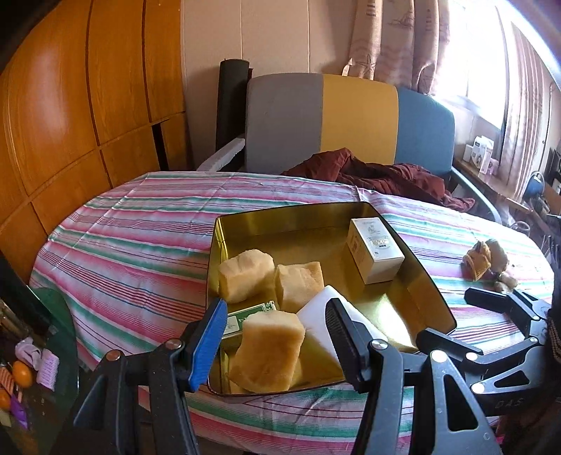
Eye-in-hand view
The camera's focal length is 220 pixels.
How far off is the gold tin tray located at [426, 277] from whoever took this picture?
Approximately 23.3 centimetres.
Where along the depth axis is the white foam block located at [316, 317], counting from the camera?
21.2 centimetres, roughly.
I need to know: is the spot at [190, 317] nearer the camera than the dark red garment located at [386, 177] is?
Yes.
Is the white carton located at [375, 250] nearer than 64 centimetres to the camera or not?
Yes.
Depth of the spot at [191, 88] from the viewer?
The camera is 105.6 centimetres from the spot at [191, 88].
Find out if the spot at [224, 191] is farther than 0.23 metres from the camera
Yes.
